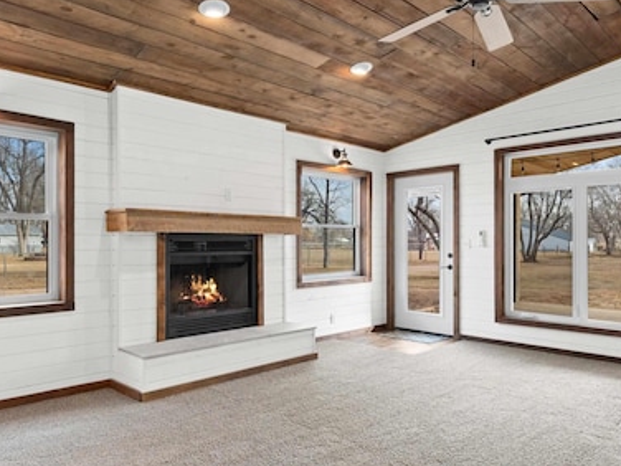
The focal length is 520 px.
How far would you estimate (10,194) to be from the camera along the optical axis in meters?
4.06

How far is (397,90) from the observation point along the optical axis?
5009 mm

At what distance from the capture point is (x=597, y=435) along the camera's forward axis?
3.18 m

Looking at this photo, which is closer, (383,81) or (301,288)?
(383,81)

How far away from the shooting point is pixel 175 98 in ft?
15.1

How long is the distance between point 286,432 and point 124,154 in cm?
257

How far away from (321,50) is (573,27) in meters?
2.09

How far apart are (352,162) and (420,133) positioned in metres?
0.91

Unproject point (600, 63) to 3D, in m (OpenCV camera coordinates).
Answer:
(2.81, -1.64, 4.95)

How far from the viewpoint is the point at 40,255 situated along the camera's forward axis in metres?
4.20

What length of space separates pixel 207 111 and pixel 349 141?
2104mm

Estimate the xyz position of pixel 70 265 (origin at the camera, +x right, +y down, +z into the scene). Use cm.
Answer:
(-191, 26, 418)

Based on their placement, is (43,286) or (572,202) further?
(572,202)

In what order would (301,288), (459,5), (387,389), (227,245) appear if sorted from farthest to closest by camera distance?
(301,288), (227,245), (387,389), (459,5)

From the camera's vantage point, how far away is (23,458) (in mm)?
2978

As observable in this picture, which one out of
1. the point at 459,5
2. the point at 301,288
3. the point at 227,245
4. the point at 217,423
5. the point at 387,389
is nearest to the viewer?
the point at 459,5

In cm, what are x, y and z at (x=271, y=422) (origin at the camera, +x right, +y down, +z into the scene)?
(-26, 127, 350)

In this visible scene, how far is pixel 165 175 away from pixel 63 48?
1.29 metres

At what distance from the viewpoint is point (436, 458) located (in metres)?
2.90

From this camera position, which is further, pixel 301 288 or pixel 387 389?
pixel 301 288

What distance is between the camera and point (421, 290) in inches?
261

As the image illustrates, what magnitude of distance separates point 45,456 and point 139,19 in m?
2.74

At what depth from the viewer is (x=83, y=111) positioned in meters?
4.27
